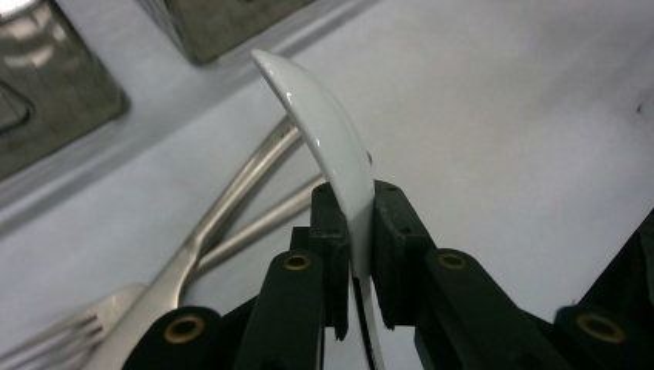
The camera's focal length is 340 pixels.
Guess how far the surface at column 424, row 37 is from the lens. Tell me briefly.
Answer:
It's about 8.9 inches away.
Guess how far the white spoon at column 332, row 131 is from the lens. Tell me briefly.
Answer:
It's about 3.5 inches away.
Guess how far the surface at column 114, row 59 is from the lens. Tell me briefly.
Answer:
It's about 7.7 inches away.
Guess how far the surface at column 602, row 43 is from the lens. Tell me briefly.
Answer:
It's about 9.6 inches away.
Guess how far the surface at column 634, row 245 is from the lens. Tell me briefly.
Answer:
It's about 7.8 inches away.
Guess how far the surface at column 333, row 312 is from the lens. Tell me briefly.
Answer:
It's about 3.0 inches away.
